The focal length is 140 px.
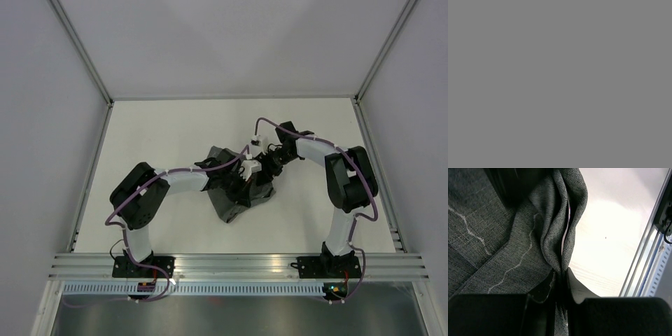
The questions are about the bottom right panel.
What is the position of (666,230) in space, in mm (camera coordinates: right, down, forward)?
(227, -48, 293)

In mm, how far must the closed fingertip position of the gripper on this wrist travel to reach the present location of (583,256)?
61

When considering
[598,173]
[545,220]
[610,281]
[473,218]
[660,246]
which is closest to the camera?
[473,218]

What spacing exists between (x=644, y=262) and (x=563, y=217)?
0.778 ft

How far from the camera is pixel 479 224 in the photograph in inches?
4.83

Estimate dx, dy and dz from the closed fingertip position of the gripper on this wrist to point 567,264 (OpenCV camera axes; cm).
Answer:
(0.8, -0.6, -0.9)

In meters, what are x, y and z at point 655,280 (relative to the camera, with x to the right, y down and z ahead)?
(0.227, 0.066, 0.327)

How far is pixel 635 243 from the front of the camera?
0.262 meters

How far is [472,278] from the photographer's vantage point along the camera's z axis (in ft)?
0.420

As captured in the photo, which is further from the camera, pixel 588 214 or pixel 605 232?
pixel 605 232

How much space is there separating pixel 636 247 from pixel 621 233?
0.192 feet

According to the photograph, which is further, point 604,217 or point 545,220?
point 604,217

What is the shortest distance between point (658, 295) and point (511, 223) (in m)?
0.388

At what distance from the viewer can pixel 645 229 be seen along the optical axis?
27.3 cm

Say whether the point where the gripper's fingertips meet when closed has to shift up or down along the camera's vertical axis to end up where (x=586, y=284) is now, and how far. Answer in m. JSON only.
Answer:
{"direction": "down", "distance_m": 0.030}

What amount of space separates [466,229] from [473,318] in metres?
0.111

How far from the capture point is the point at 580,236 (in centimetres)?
18.8

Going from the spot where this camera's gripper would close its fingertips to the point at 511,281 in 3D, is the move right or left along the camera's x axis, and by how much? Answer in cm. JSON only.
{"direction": "left", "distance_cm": 5.0}

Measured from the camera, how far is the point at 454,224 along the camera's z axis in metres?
0.114

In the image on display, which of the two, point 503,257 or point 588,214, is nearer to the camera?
point 503,257

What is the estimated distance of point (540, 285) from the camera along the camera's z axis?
9.7 centimetres

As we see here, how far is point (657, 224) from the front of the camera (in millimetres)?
277

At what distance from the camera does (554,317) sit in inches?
4.07

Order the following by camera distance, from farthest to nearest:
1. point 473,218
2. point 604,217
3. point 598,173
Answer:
1. point 604,217
2. point 598,173
3. point 473,218

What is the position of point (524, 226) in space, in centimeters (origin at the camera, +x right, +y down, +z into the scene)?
(-3.7, -2.8, 14.3)

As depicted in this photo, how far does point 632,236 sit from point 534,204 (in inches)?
7.71

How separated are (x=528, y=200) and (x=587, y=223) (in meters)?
0.087
